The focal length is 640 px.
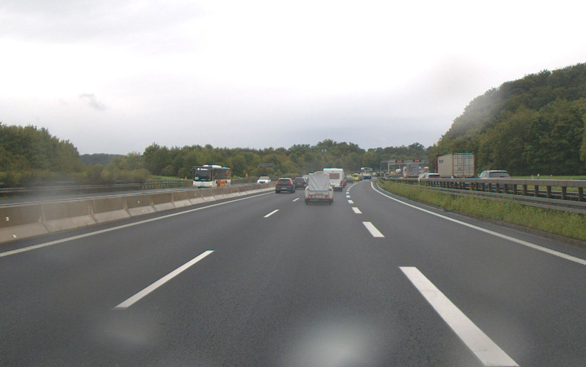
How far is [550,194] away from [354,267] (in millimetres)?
12105

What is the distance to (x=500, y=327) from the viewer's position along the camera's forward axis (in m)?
6.65

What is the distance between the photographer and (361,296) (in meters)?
8.34

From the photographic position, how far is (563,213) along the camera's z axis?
61.6ft

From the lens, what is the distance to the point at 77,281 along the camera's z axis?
9.69 meters

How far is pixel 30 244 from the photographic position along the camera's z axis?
15.1 metres

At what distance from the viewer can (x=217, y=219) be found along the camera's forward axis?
80.1 ft

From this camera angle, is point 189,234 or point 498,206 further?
point 498,206

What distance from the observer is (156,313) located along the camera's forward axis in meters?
7.42

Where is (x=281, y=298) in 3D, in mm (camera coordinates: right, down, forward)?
(-144, 1411, 8267)

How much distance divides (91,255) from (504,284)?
8009 mm

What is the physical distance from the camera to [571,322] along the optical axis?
6.84 metres

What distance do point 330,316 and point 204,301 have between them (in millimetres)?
1739

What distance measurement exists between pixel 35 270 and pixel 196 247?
13.6ft

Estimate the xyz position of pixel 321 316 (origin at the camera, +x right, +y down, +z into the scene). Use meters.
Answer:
(0.32, 1.42, 7.17)

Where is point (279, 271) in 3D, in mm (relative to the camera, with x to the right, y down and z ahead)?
(-220, 1389, 10624)

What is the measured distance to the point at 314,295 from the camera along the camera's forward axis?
8535mm

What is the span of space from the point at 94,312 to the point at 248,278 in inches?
122

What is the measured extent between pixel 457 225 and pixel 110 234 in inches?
439

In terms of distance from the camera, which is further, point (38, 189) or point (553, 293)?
point (38, 189)

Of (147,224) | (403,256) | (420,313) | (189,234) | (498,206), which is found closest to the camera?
(420,313)

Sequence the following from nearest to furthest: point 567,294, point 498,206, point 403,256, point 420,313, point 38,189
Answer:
point 420,313 → point 567,294 → point 403,256 → point 498,206 → point 38,189

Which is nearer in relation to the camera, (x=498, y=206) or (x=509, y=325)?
(x=509, y=325)
